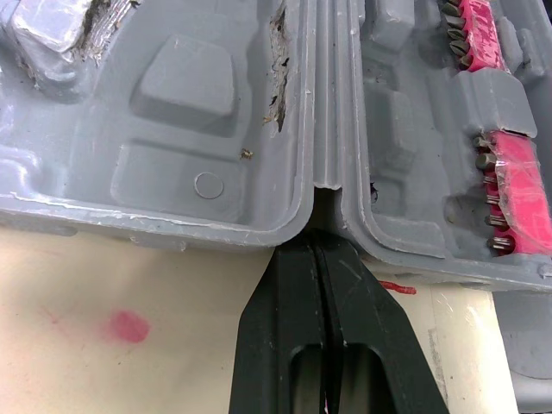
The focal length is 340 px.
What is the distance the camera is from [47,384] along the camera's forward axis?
0.252 feet

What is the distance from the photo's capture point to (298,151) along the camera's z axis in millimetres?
86

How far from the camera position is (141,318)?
0.088 m

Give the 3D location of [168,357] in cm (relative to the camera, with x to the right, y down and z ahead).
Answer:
(-2.8, 3.9, 8.6)

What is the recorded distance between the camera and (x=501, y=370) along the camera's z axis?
0.378ft

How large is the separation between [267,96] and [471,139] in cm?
8.0

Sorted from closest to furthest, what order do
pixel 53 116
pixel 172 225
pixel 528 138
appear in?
pixel 172 225 → pixel 53 116 → pixel 528 138

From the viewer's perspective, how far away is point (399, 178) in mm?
119

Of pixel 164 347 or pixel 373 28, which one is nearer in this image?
pixel 164 347

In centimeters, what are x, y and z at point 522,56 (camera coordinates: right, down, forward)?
(10.7, -6.6, 15.1)

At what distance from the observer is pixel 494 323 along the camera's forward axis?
0.119m

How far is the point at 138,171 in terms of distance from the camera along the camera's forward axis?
94 mm

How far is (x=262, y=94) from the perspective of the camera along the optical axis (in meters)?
0.111

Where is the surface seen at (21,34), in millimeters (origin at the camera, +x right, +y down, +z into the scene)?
(-66, -44, 87)

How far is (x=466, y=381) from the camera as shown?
0.111 meters

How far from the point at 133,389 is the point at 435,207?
0.107 m

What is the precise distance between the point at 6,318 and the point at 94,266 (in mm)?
21

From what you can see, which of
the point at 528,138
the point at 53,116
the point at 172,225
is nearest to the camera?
the point at 172,225

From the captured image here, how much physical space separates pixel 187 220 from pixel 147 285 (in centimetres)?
2.8

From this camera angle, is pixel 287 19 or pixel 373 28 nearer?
pixel 287 19

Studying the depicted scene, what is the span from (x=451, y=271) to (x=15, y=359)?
10.9cm

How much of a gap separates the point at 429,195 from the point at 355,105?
0.155ft
